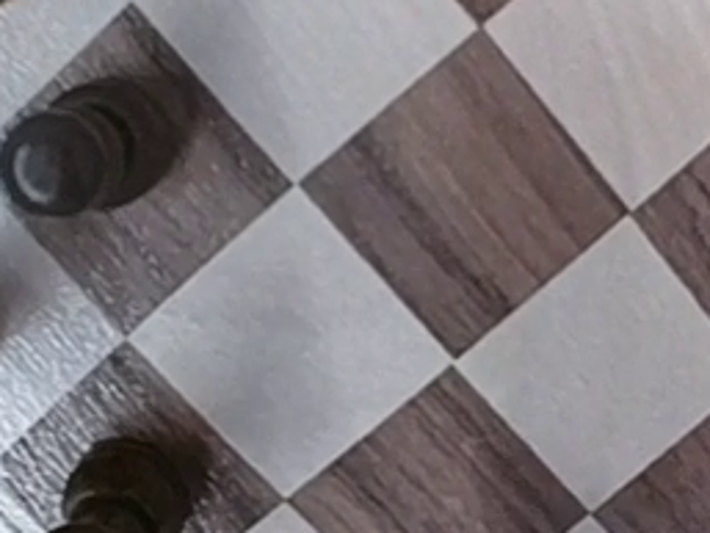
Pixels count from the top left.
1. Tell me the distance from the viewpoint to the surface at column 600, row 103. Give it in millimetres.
114 mm
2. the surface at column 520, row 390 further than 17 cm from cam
no
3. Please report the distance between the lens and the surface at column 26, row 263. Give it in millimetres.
117 mm
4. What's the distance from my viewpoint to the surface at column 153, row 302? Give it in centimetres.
11.8 cm
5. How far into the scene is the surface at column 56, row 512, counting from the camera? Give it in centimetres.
12.5 cm
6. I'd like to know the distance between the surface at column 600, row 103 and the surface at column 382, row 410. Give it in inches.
1.9 in
